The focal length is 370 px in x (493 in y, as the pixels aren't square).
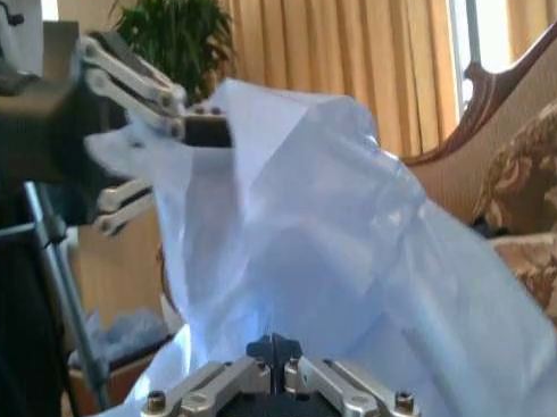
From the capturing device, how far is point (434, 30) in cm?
218.8

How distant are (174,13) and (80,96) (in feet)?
6.872

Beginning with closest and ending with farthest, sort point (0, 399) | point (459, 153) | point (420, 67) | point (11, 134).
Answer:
1. point (11, 134)
2. point (0, 399)
3. point (459, 153)
4. point (420, 67)

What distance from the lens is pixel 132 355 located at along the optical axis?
1.549 meters

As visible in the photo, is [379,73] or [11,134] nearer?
[11,134]

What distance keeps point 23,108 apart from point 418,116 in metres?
2.307

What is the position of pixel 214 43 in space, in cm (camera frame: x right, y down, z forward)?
(-40.7, -77.4, 233.4)

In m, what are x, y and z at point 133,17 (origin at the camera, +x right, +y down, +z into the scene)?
(-0.836, -0.824, 2.101)

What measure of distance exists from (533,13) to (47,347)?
7.962 feet

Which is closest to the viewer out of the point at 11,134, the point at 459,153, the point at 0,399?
the point at 11,134

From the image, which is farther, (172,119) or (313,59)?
(313,59)

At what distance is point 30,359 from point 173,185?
0.816 meters

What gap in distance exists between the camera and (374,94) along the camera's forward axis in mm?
2386

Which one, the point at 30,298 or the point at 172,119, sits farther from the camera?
the point at 30,298

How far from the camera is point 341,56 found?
2.452 meters

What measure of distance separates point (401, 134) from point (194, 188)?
2283 millimetres

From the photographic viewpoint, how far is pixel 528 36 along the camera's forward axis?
2047 mm

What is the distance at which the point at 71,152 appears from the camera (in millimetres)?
215

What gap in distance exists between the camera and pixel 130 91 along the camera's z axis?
20.8cm

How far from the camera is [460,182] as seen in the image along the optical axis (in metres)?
1.614

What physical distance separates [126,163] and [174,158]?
0.028 metres

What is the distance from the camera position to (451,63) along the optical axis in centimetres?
217.1

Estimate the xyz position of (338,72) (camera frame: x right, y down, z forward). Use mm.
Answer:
(380, -659, 2467)
